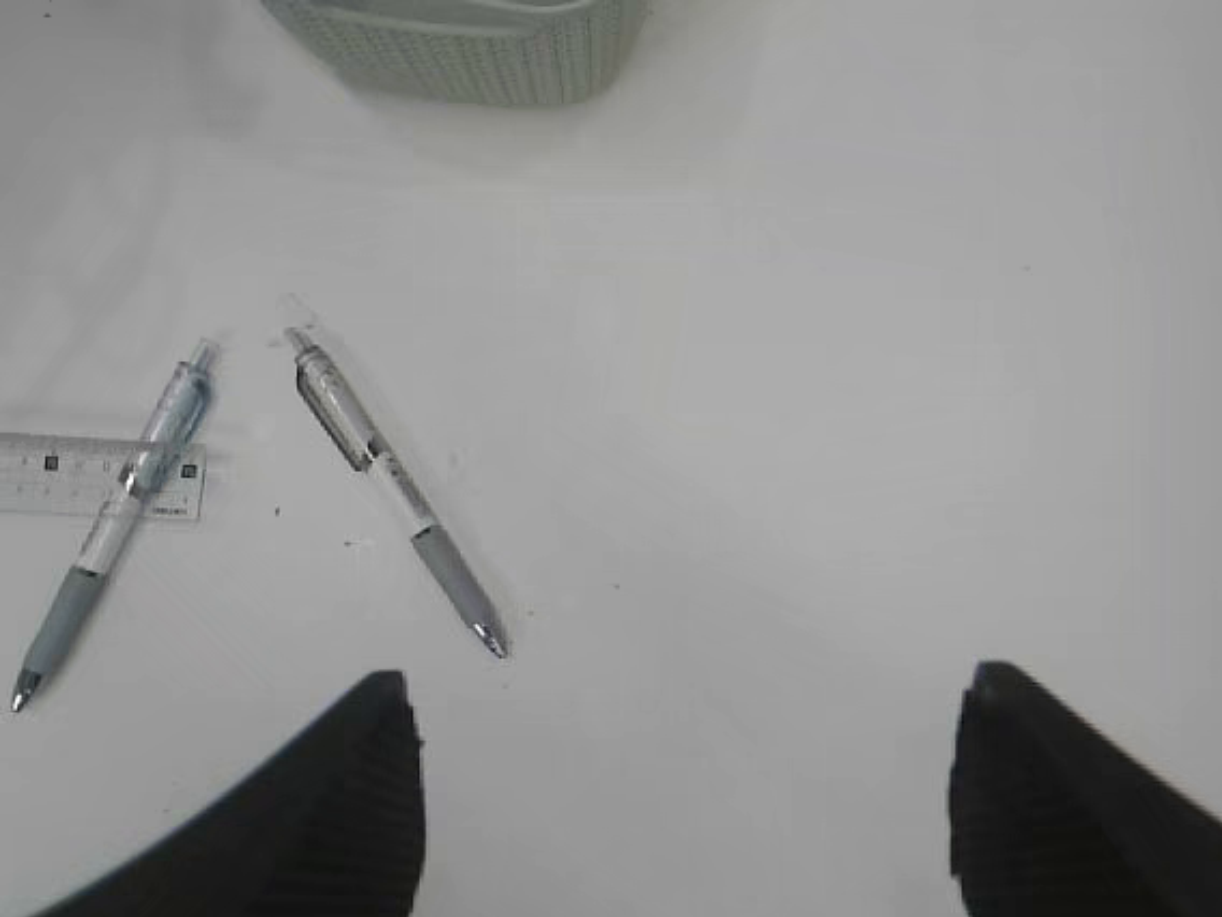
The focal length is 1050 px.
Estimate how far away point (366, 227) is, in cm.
41.9
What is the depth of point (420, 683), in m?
0.395
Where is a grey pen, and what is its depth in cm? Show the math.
Location: (323, 386)
Endpoints: (286, 332), (504, 658)
Size in pixels = sqrt((504 - 286)**2 + (658 - 332)**2) = 392 px
Physical size ~ 15.1 cm
Distance from the camera = focal length * physical size / size in pixels = 1050 * 15.1 / 392 = 40.4 cm
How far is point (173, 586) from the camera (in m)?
0.398
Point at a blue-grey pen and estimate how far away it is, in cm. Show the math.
Location: (175, 420)
Endpoints: (14, 711), (214, 347)
Size in pixels = sqrt((214 - 14)**2 + (711 - 347)**2) = 415 px
Physical size ~ 15.0 cm
Distance from the camera = focal length * physical size / size in pixels = 1050 * 15.0 / 415 = 38.0 cm
